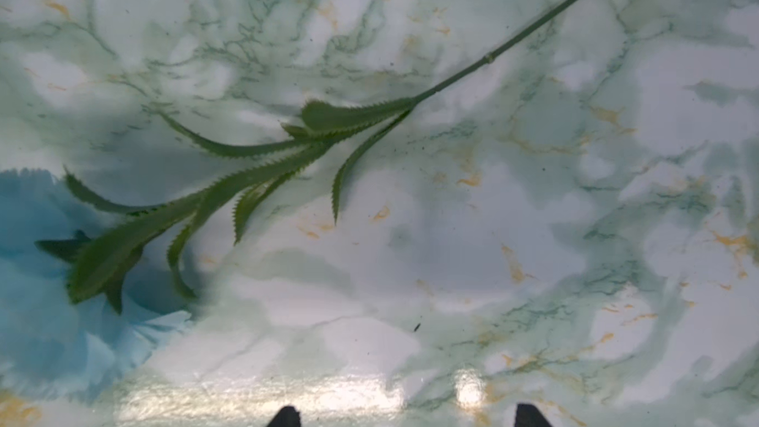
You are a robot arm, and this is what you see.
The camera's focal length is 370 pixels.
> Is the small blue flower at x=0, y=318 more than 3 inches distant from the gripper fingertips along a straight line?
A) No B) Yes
B)
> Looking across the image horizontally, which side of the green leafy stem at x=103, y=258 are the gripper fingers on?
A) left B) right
B)
